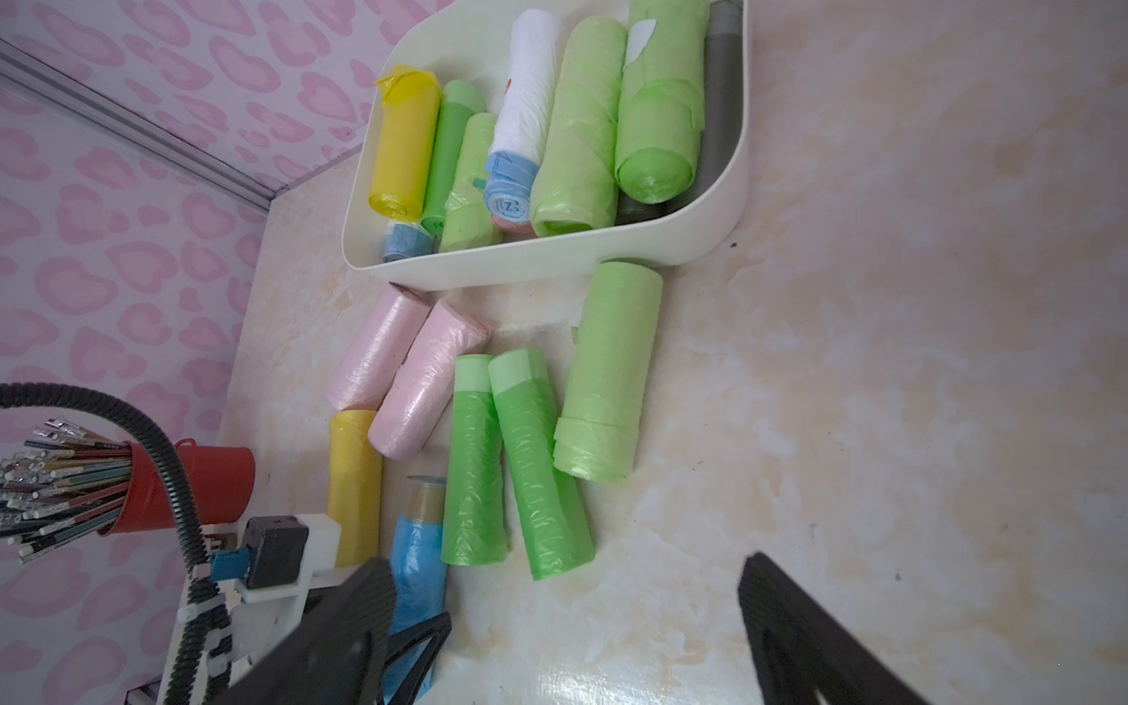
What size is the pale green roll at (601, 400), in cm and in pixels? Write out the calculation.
Actual size ≈ 13.2 cm
Opposite edges: (588, 479), (625, 263)
Size in pixels = √((625 − 588)² + (479 − 263)²) = 219 px
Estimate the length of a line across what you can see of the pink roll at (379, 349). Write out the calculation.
Actual size ≈ 12.6 cm
Opposite edges: (346, 409), (412, 290)
Size in pixels = √((412 − 346)² + (409 − 290)²) = 136 px
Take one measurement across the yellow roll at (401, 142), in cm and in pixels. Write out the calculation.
Actual size ≈ 4.8 cm
Opposite edges: (378, 141), (432, 145)
Size in pixels = √((432 − 378)² + (145 − 141)²) = 54 px
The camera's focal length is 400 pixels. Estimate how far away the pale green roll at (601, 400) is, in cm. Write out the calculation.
Depth = focal length × actual size ÷ size in pixels = 400 × 13.2 ÷ 219 = 24.1 cm
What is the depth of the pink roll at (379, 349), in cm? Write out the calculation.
Depth = focal length × actual size ÷ size in pixels = 400 × 12.6 ÷ 136 = 37.1 cm
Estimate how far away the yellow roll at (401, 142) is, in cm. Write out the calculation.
Depth = focal length × actual size ÷ size in pixels = 400 × 4.8 ÷ 54 = 35.6 cm
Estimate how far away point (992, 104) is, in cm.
22.4
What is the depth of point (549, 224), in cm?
26.3
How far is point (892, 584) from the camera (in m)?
0.200
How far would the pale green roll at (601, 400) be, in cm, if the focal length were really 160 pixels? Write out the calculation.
Depth = focal length × actual size ÷ size in pixels = 160 × 13.2 ÷ 219 = 9.6 cm
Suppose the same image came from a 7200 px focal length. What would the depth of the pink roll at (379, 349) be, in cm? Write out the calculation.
Depth = focal length × actual size ÷ size in pixels = 7200 × 12.6 ÷ 136 = 667.1 cm
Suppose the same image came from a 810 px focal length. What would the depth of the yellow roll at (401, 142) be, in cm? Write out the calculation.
Depth = focal length × actual size ÷ size in pixels = 810 × 4.8 ÷ 54 = 72.0 cm
